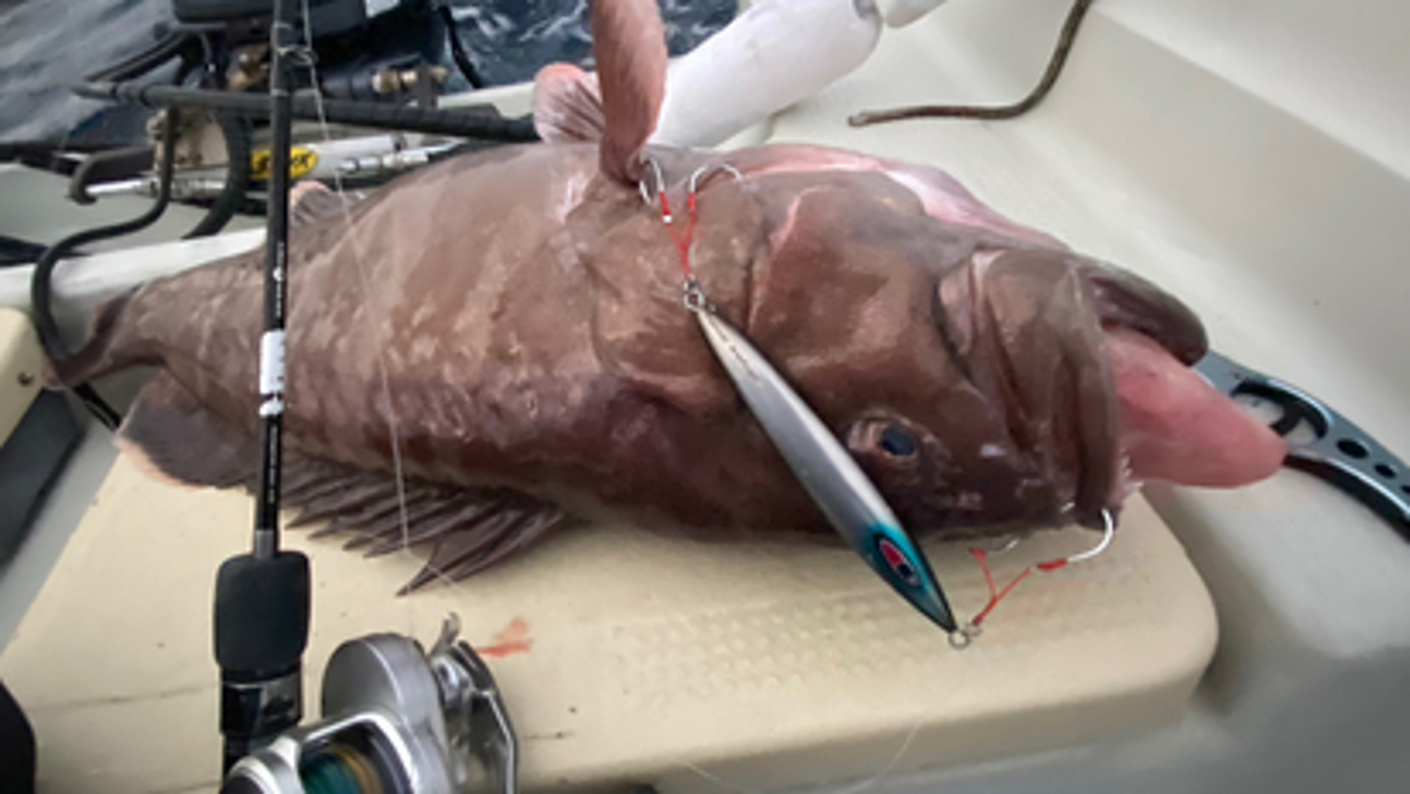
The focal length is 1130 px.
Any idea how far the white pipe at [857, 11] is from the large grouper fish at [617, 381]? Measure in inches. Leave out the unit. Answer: 21.5
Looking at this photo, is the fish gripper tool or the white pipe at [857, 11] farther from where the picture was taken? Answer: white pipe
